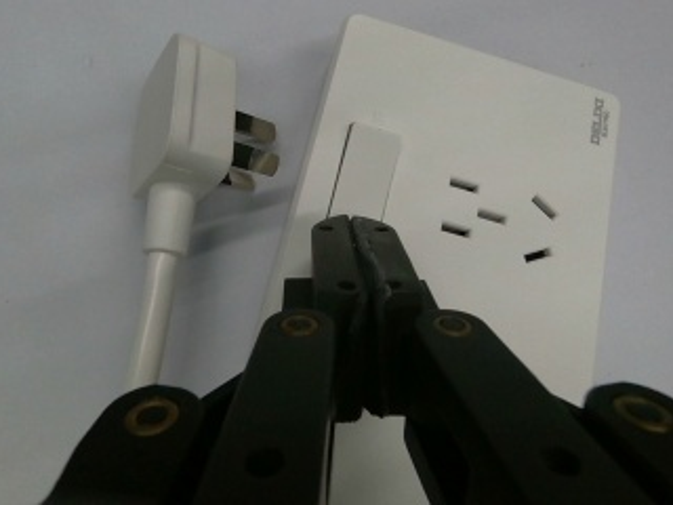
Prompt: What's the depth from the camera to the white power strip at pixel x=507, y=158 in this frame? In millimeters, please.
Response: About 128 millimeters.

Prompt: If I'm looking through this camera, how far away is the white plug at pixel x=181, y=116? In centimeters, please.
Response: About 10.3 centimeters.

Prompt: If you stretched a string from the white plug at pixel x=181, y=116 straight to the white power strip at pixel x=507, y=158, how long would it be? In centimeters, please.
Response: About 8.7 centimeters.

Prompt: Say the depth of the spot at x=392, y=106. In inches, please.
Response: About 4.9 inches.

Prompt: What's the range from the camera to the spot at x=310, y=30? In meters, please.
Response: About 0.154 meters.

